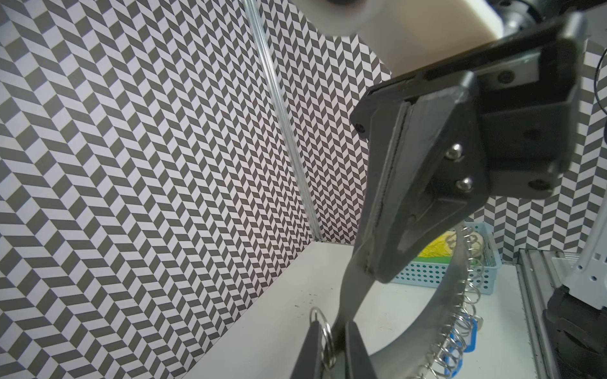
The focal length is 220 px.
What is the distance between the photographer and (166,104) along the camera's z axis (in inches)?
20.61

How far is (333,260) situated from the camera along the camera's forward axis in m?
0.758

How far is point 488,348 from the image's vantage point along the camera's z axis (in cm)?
36.1

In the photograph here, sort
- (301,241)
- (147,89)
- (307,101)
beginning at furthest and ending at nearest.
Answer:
(301,241)
(307,101)
(147,89)

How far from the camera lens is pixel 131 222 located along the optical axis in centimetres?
47.7

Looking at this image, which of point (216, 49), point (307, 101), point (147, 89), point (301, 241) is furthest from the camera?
point (301, 241)

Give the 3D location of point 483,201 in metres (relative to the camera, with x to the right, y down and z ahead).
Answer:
(0.094, 0.006, 0.105)

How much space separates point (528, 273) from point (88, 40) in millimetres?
1018

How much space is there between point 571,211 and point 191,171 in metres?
0.910

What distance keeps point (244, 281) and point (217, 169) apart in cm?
32.4

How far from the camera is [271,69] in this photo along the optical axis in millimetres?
726

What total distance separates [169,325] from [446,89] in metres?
0.664

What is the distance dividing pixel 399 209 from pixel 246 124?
0.648 m

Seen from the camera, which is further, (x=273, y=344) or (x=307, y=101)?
(x=307, y=101)

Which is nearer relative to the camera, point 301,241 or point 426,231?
point 426,231

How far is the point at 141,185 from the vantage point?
19.36 inches

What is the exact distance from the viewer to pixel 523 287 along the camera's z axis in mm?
445

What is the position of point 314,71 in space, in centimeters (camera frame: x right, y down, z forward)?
(3.9, -32.8, 67.2)

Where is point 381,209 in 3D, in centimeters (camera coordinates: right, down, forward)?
(3.5, 0.9, 9.4)

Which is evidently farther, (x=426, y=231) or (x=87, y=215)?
(x=87, y=215)

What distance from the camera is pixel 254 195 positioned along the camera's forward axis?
2.283ft

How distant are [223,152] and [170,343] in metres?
0.458

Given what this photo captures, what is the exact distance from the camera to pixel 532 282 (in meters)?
0.438
